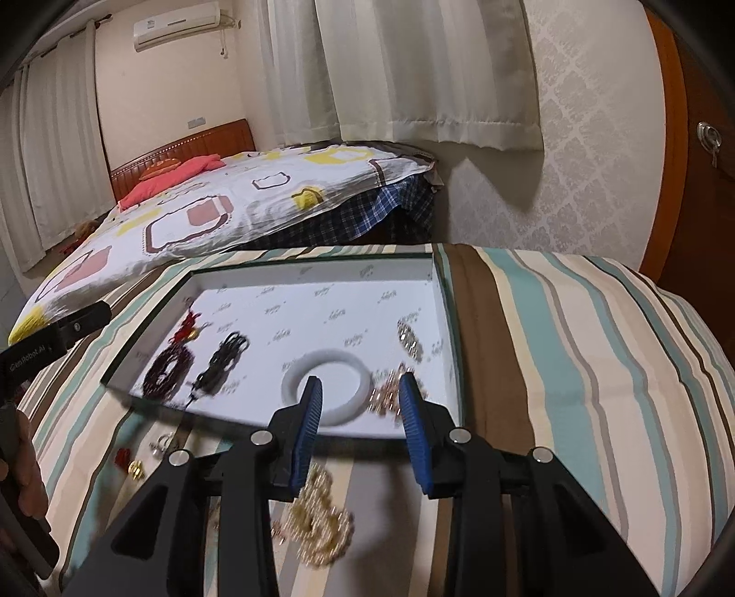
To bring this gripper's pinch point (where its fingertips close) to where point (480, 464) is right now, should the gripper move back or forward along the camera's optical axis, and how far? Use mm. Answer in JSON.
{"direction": "back", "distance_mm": 71}

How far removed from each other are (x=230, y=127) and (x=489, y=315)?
2817 mm

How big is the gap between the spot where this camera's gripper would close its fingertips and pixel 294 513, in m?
0.087

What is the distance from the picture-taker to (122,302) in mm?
397

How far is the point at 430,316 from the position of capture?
26.9cm

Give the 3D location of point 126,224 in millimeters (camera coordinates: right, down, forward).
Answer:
(-857, -333, 733)

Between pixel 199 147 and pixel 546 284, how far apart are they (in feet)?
9.107

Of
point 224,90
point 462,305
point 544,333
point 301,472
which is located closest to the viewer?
point 301,472

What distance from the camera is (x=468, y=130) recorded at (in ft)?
2.039

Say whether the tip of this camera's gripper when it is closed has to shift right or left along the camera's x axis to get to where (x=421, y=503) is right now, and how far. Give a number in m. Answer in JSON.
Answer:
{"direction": "right", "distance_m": 0.037}

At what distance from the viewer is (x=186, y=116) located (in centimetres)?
173.2

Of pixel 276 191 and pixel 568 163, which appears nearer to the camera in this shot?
pixel 568 163

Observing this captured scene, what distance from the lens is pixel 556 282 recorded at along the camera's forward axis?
0.278 meters

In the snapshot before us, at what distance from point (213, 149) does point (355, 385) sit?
107.69 inches

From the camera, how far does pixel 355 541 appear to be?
4.91 inches

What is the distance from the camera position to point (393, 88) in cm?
65.6

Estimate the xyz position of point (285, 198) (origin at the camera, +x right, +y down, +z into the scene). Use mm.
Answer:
(-196, -312, 693)

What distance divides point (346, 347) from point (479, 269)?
0.621 ft

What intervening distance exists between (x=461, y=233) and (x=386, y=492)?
94.0cm

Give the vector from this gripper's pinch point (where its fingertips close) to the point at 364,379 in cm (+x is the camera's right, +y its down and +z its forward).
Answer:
(0.4, 1.3, 8.3)

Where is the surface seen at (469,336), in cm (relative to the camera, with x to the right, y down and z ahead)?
(10.0, 2.0, 24.1)

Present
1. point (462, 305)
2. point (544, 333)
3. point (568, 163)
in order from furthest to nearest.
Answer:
point (568, 163) > point (462, 305) > point (544, 333)

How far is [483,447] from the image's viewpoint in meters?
0.065

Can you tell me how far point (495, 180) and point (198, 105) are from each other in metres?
2.653

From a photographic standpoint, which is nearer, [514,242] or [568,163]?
[568,163]

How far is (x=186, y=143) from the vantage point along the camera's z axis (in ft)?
6.019

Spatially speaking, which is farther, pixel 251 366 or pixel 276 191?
pixel 276 191
